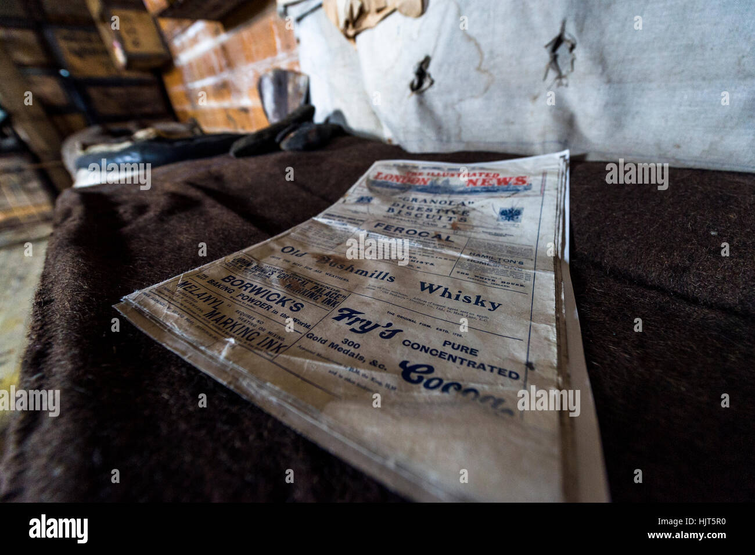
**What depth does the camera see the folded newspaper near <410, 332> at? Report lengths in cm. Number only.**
21.6

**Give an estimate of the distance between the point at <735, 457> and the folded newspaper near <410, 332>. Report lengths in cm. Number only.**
16.3

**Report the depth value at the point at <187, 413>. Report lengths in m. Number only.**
0.181

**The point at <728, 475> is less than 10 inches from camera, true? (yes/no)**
yes

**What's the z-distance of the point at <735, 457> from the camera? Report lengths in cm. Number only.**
16.4

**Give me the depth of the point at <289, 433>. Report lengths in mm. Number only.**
172

